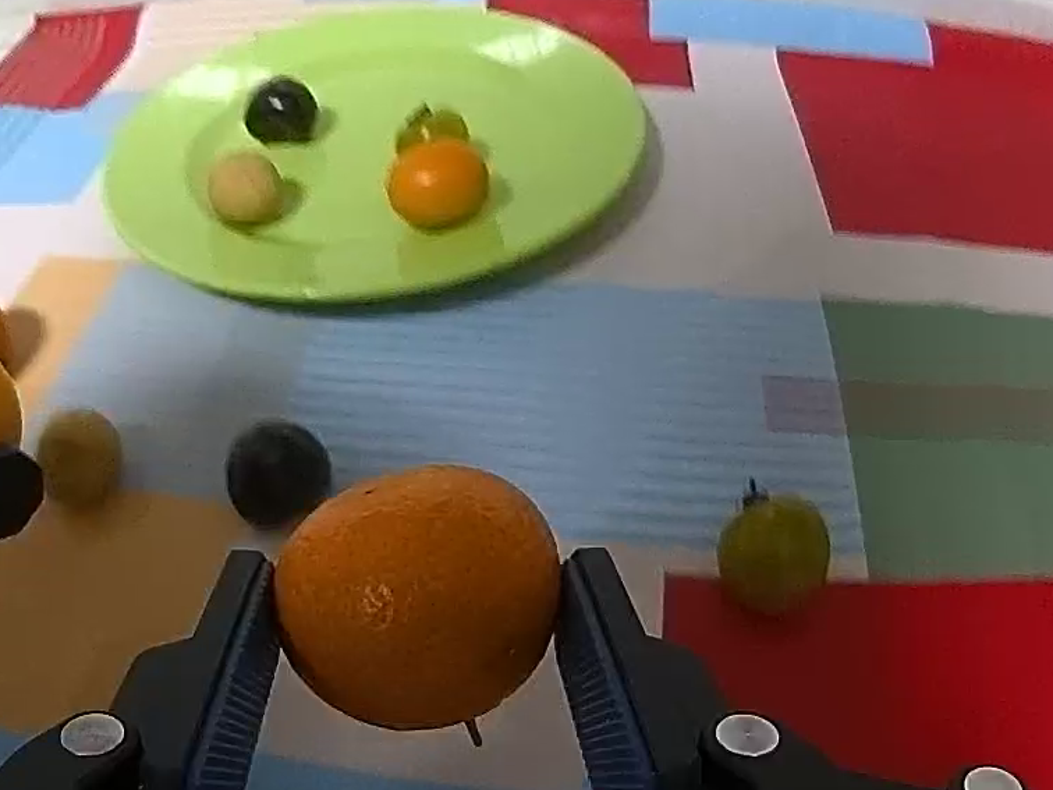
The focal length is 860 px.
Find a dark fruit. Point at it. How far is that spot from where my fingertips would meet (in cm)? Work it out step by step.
Where the fingertips would meet: at (424, 577), depth ≈ 12.9 cm
Dark fruit: at (276, 471), depth ≈ 21.2 cm
Ahead = object depth − fingertip depth = 21.2 − 12.9 = 8.3 cm
Right of the fingertips ≈ -3.6 cm
Down from the fingertips ≈ -0.4 cm
Straight-line distance = √(ahead² + right² + down²) = √(8.3² + (-3.6)² + (-0.4)²) = 9.1 cm
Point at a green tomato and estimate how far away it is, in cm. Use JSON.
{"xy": [775, 551], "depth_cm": 18.0}
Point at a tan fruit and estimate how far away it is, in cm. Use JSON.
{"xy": [81, 457], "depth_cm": 22.1}
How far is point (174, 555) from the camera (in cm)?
21.9
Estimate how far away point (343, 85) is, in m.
0.385
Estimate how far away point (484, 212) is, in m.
0.297
